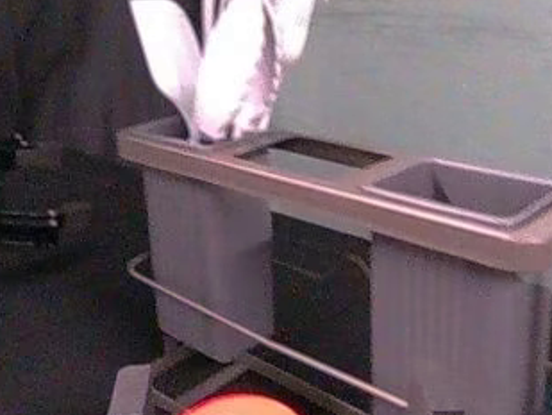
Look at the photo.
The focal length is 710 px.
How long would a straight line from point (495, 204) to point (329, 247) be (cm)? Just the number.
35.8
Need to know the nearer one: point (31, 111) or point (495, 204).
point (495, 204)
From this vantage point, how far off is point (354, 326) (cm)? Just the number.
52.7
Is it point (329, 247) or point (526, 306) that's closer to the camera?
point (526, 306)
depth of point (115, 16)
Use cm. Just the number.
97.0
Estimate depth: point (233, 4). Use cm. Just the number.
31.5
